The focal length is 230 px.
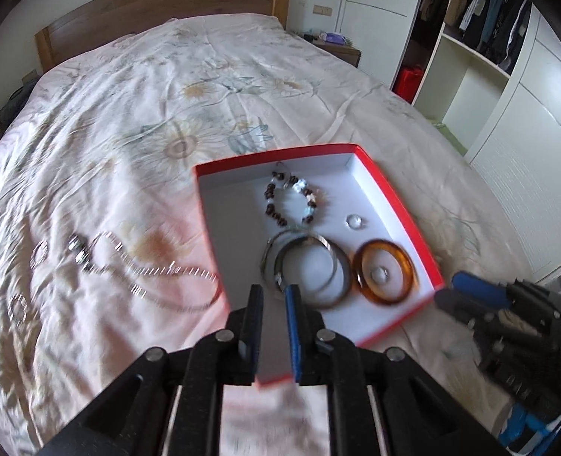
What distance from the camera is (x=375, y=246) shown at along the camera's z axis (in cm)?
23.4

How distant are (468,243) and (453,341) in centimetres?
14.6

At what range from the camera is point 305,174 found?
10.68 inches

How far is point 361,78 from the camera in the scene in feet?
1.684

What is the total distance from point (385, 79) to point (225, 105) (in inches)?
56.97

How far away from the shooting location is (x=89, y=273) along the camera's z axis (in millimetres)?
185

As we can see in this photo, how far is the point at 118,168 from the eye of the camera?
9.82 inches

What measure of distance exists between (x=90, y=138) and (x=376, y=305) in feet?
1.707

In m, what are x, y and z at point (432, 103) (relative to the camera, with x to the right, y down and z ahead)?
(1.083, -0.884, 1.180)

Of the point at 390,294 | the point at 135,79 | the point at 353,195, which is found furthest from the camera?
the point at 135,79

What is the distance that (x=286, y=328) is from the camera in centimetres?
18.3

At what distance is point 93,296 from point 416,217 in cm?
39.1

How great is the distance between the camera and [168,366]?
6.1 cm

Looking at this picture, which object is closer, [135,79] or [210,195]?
[210,195]

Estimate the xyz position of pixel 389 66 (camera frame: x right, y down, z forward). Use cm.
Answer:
(74.0, -108.5, 112.6)

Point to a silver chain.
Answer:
(173, 275)

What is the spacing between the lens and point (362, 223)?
0.254m

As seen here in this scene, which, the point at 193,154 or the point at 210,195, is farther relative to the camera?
the point at 193,154

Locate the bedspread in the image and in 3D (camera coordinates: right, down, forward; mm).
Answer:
(128, 111), at (-305, -239, 346)
